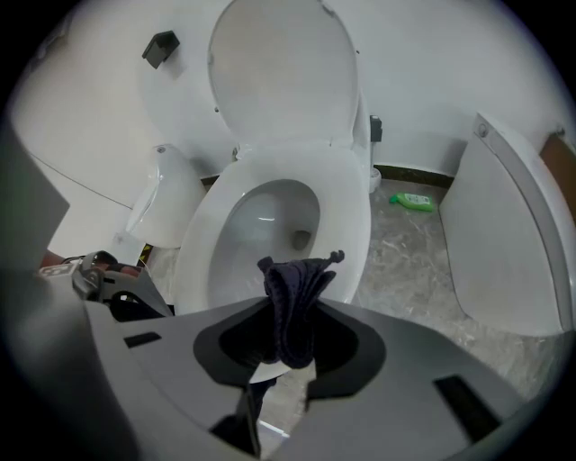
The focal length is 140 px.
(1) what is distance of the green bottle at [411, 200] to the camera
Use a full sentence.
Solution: The photo places the green bottle at [411, 200] at a depth of 21.0 inches.
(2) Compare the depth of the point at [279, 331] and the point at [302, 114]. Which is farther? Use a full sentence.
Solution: Of the point at [279, 331] and the point at [302, 114], the one sitting further away is the point at [302, 114].
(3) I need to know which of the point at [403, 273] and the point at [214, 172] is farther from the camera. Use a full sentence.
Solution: Comparing how far the point at [403, 273] and the point at [214, 172] are from the camera, the farther is the point at [214, 172].
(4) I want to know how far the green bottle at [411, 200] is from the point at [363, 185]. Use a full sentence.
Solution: The distance of the green bottle at [411, 200] from the point at [363, 185] is about 23.8 inches.
